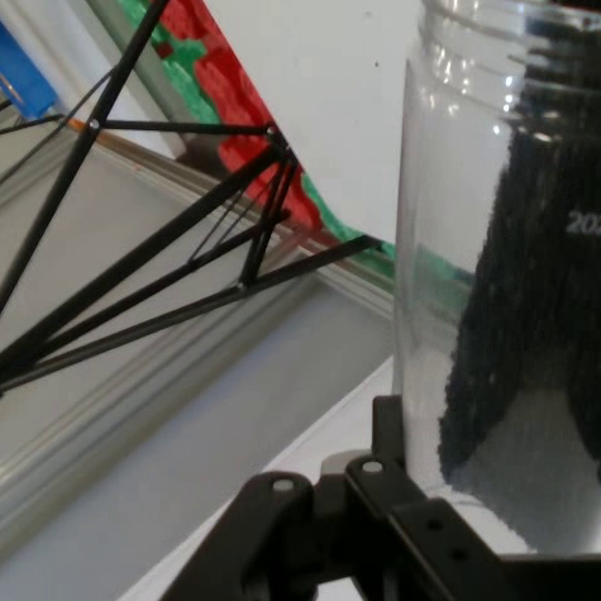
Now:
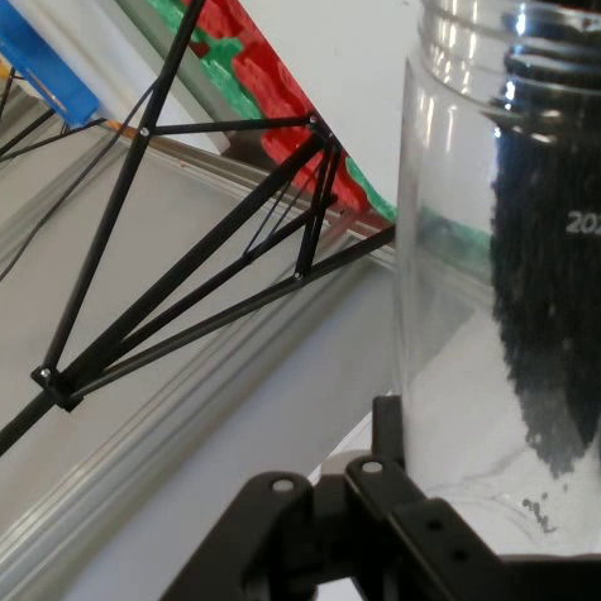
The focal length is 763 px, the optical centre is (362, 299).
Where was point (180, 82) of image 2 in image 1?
[138, 79]
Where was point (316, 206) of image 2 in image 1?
[266, 219]
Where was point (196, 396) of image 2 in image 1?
[125, 403]
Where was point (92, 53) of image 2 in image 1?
[53, 45]
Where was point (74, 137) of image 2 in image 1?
[27, 130]
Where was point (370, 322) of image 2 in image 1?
[312, 340]
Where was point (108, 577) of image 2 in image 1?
[13, 586]
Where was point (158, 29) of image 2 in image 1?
[122, 27]
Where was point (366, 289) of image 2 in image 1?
[311, 307]
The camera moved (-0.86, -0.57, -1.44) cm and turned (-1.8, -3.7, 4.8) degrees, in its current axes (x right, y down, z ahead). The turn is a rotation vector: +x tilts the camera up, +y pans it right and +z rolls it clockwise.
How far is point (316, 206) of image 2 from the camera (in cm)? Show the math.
In image 1: (266, 219)
Lens distortion: small
Without the rotation = (266, 219) rotated by (1.8, 3.7, -4.8) degrees = (308, 202)
Disparity in x = 308 − 316 = -8 px, too small to triangulate
Depth by eye ≈ 90.1 cm
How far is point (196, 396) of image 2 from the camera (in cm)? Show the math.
In image 1: (125, 403)
Lens distortion: small
Without the rotation = (125, 403) rotated by (1.8, 3.7, -4.8) degrees = (187, 394)
Disparity in x = 187 − 196 = -9 px, too small to triangulate
Depth by eye ≈ 111.4 cm
